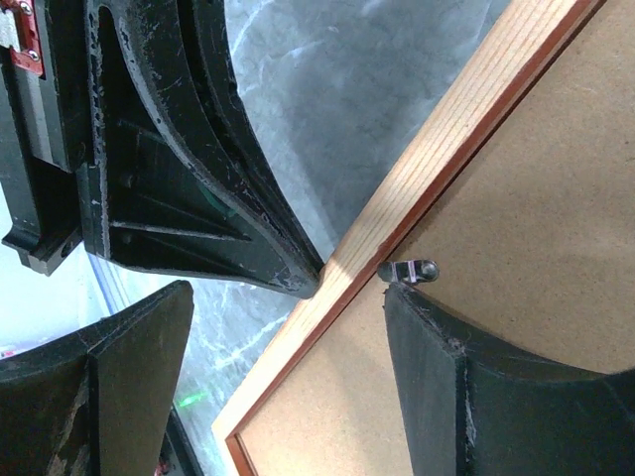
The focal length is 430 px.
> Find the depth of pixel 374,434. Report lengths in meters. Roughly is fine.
0.18 meters
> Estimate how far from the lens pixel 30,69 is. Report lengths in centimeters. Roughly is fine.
10 centimeters
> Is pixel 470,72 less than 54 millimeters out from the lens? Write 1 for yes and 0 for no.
0
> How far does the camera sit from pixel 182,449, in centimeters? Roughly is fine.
38 centimeters
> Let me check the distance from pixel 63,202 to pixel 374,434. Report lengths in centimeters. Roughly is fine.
15 centimeters
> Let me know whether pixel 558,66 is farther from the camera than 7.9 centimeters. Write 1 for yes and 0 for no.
1
